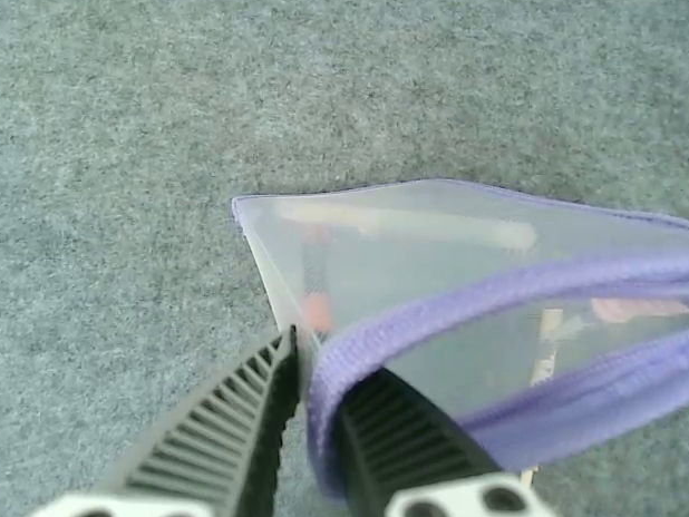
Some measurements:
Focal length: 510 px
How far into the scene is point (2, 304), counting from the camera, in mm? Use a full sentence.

Measured from the camera, point (2, 304) is 255 millimetres away.

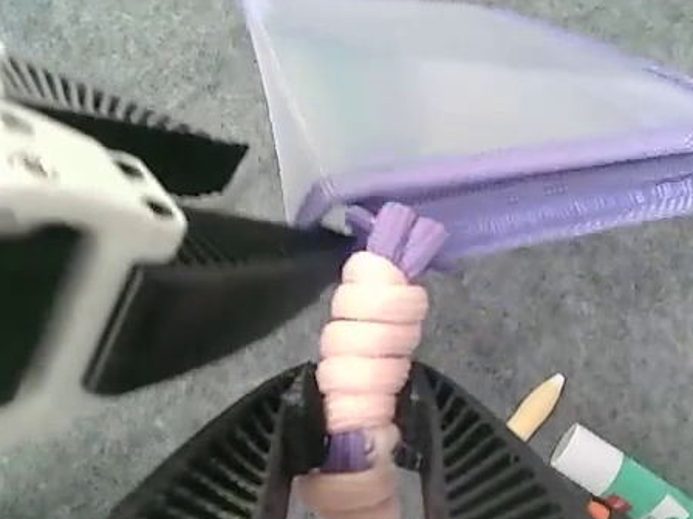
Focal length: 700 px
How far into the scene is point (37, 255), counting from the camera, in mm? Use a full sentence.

Measured from the camera, point (37, 255) is 94 millimetres away.

